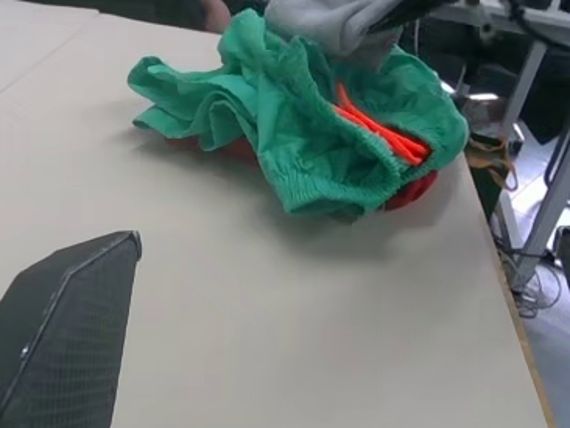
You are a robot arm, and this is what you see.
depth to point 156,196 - 383 mm
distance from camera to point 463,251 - 381 mm
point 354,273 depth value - 346 mm
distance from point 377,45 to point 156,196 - 204 mm
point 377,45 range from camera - 458 mm
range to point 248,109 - 396 mm
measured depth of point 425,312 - 328 mm
